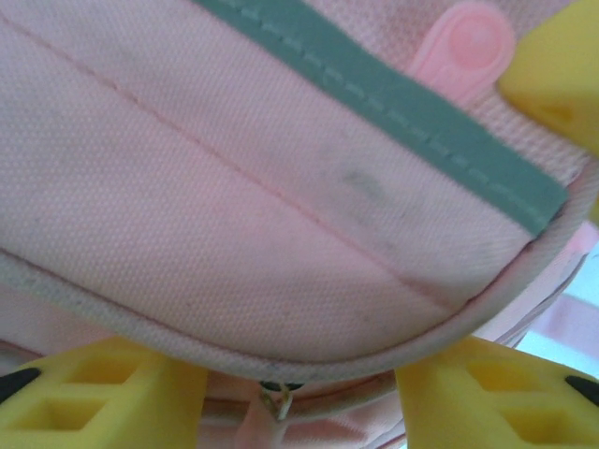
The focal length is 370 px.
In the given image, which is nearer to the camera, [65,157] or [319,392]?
[65,157]

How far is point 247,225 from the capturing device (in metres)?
0.05

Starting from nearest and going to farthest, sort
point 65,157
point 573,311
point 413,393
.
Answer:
point 65,157 → point 413,393 → point 573,311

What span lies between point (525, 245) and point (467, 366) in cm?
2.6

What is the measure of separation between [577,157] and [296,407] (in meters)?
0.07

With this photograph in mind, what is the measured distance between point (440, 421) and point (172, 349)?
4.9 centimetres

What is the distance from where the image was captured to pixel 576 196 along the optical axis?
6.1 centimetres

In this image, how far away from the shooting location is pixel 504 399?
0.06 metres

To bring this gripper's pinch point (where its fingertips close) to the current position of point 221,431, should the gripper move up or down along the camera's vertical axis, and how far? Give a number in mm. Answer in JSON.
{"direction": "down", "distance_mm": 22}

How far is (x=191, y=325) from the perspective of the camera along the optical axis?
5.6 centimetres

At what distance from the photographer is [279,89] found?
0.169 feet

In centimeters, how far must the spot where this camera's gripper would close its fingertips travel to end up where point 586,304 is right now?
19.0

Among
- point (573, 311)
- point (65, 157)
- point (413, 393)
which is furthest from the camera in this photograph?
point (573, 311)

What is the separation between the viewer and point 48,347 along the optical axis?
0.274ft

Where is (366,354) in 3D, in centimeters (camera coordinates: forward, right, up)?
(6.1, 1.2, -2.2)

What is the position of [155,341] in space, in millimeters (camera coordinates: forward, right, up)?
(56, -22, -18)

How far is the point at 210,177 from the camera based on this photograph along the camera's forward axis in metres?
0.05

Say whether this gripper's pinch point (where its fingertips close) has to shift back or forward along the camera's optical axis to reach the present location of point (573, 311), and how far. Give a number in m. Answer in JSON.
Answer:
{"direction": "forward", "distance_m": 0.101}

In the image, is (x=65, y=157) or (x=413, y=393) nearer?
(x=65, y=157)

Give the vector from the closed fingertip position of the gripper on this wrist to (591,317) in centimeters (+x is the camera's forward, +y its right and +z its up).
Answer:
(10.4, 16.1, -2.2)

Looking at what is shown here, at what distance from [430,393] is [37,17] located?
88 millimetres

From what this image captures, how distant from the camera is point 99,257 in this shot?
5.2cm

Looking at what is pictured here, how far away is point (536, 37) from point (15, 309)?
113 millimetres

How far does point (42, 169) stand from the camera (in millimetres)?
49

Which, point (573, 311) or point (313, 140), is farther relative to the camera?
point (573, 311)

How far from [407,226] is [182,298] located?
0.04 metres

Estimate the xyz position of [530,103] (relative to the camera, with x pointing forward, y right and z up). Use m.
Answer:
(0.056, 0.036, 0.019)
